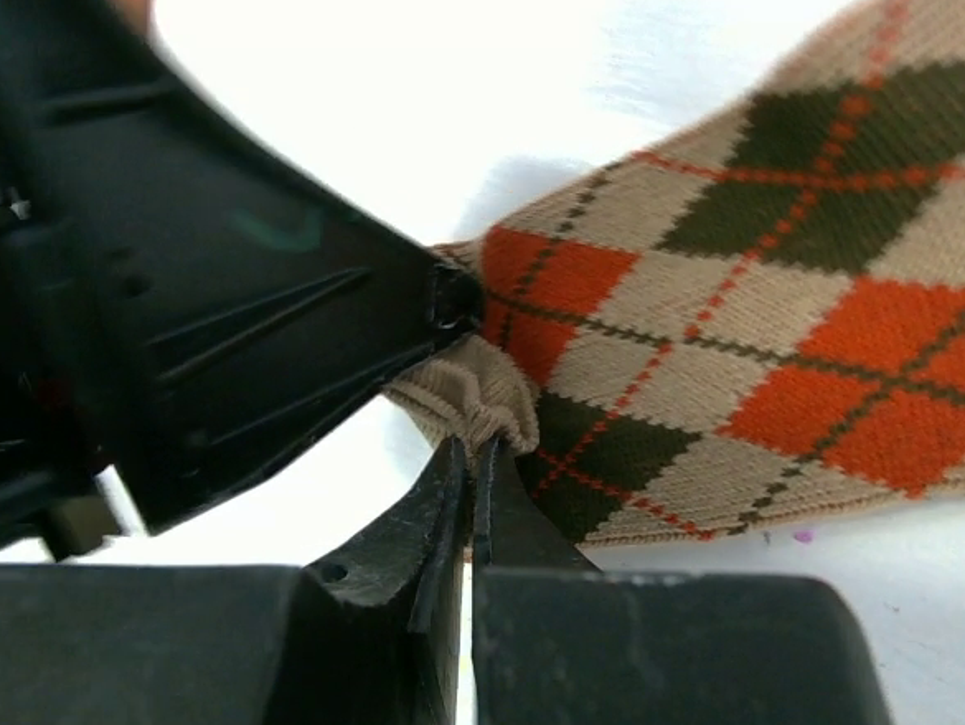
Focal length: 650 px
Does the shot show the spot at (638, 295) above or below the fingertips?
above
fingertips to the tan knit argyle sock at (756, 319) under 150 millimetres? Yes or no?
yes
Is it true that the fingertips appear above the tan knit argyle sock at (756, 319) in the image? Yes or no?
no
